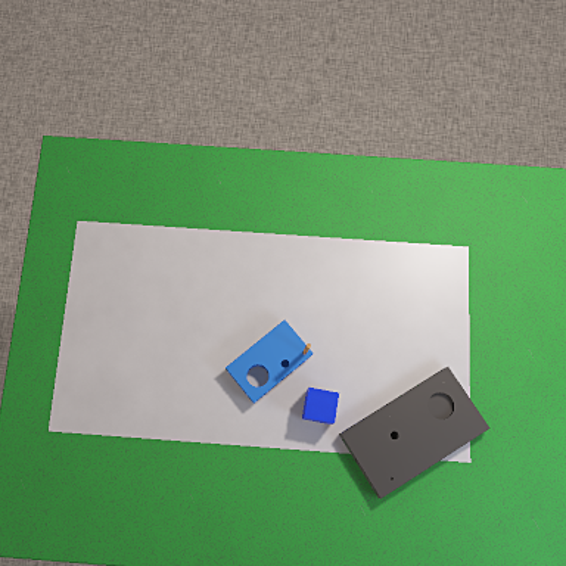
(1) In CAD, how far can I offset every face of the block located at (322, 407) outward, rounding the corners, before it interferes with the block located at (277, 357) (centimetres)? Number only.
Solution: 3
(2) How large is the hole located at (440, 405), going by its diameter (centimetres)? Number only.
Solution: 3
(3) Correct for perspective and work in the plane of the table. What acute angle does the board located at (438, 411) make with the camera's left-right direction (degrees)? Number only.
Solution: 32
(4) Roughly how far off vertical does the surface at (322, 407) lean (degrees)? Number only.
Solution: 90
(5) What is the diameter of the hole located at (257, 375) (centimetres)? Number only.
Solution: 3
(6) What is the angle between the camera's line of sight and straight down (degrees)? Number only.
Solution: 14
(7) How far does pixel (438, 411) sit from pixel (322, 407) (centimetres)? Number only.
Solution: 15
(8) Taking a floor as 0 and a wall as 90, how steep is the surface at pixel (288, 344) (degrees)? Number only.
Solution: 0
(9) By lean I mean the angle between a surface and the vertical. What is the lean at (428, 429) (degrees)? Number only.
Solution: 90
